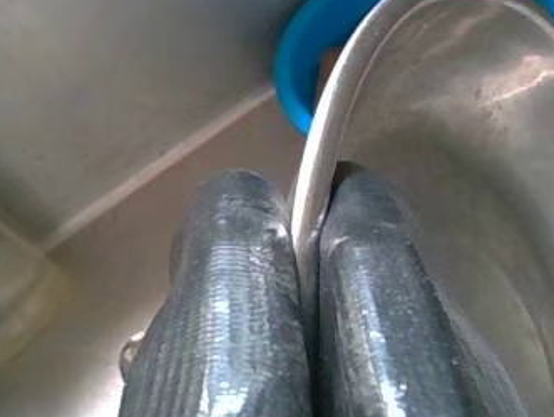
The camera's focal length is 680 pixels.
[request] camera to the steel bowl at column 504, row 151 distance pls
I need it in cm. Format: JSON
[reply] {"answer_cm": 18.0}
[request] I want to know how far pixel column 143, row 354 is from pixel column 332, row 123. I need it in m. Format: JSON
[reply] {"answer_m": 0.044}
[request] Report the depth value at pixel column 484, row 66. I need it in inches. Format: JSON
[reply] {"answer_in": 6.5}
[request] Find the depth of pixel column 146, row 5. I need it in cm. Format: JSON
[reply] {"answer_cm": 38.3}
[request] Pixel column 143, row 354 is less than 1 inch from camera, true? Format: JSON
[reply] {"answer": false}
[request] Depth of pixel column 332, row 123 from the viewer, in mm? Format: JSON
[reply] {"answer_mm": 94}
